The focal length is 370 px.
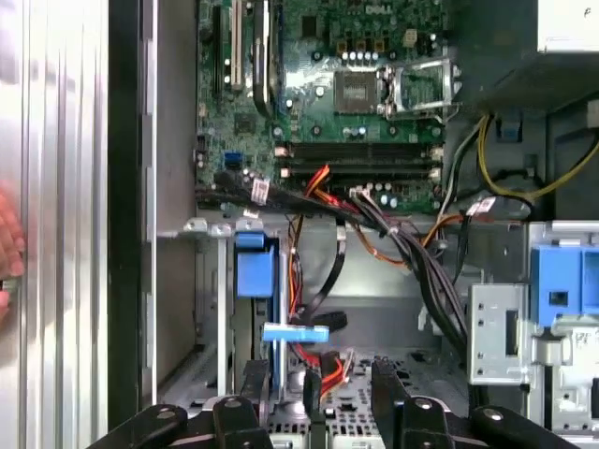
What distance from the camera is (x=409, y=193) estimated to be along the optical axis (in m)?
0.366

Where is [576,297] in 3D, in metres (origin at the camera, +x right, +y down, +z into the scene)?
(0.161, 0.040, 0.213)

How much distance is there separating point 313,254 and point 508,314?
0.657ft

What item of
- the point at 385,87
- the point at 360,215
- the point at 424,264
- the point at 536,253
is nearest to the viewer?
the point at 536,253

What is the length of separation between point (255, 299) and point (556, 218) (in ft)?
0.979

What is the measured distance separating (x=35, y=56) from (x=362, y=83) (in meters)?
0.351

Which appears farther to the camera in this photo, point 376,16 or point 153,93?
point 376,16

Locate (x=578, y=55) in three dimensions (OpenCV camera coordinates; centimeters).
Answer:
(17.8, -10.9, 23.2)

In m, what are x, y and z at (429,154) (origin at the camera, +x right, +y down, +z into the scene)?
(0.125, -0.070, 0.352)

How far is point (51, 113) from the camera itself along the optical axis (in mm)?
395

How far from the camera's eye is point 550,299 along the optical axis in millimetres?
213

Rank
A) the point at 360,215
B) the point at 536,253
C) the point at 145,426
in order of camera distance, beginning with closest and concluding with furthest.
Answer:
the point at 145,426 < the point at 536,253 < the point at 360,215

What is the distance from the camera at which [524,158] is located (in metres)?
0.372

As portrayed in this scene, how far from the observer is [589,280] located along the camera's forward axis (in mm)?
213

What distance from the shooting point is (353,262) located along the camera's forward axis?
15.19 inches

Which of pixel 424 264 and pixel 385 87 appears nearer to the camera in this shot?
pixel 424 264

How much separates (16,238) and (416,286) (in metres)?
0.420

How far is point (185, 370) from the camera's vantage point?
0.307m

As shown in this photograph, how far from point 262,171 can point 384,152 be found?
0.120 m

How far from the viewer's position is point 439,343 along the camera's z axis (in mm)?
381

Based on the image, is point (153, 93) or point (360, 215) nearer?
point (153, 93)

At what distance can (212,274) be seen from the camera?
385 millimetres

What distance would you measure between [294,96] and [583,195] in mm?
274
